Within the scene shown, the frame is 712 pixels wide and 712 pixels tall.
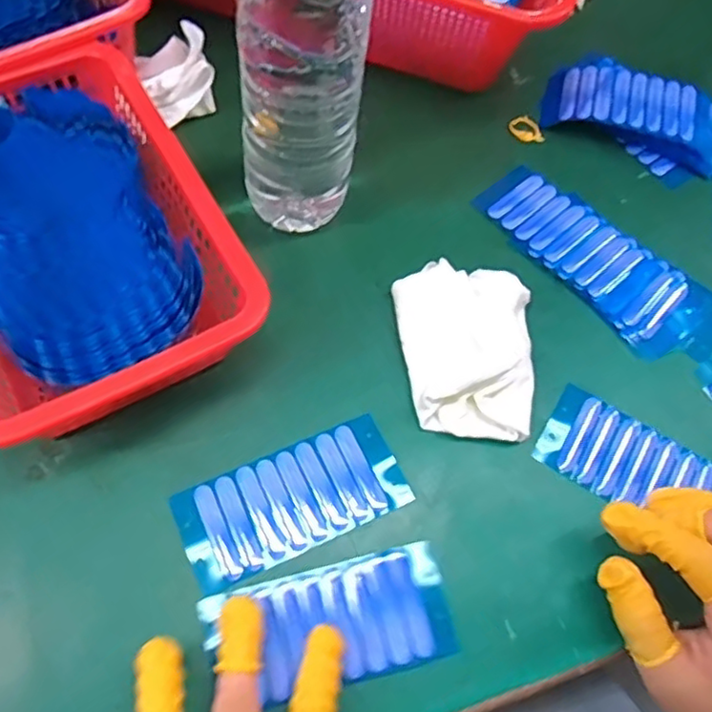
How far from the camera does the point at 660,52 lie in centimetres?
59.9

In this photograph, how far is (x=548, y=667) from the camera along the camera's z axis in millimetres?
315

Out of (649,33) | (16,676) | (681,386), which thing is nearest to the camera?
(16,676)

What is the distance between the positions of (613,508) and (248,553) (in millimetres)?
182

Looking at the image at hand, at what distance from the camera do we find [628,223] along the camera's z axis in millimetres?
461

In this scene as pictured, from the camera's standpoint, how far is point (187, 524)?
1.052 ft

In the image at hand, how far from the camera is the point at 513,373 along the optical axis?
357 millimetres

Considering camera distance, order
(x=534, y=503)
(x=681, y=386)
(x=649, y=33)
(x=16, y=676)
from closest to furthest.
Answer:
1. (x=16, y=676)
2. (x=534, y=503)
3. (x=681, y=386)
4. (x=649, y=33)

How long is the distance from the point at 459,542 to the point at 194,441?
15.1 centimetres

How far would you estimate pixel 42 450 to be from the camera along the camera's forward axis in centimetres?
32.8

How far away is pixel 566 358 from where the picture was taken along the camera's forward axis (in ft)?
1.293

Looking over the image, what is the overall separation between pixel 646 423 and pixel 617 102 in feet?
0.770

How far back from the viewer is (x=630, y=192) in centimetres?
46.9

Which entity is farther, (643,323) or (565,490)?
(643,323)

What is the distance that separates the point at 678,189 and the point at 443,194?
169 millimetres

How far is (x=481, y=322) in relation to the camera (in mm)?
370

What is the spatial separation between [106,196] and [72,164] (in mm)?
32

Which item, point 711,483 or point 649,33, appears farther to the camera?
point 649,33

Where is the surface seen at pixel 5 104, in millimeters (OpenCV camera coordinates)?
(-206, -147, 361)

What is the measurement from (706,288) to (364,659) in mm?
319

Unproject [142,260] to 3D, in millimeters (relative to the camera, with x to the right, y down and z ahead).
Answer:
(-112, -50, 325)

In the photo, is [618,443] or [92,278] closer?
[92,278]

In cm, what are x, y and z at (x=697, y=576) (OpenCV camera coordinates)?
(15.3, 10.0, 29.6)
